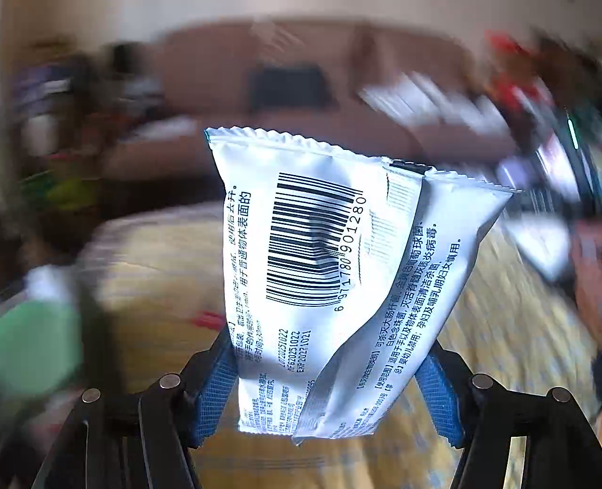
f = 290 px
Estimate the distance from the camera to point (373, 118). I need it in cm. -> Somewhere near 119.3 centimetres.
Depth check: which is nearer the camera, point (561, 224) or point (216, 76)? -> Point (561, 224), it seems.
Is point (412, 267) located more distant from the camera compared to point (327, 52)? Yes or no? -> No.
distance camera point (291, 451)
I need it in cm. -> Roughly 23.4 centimetres.
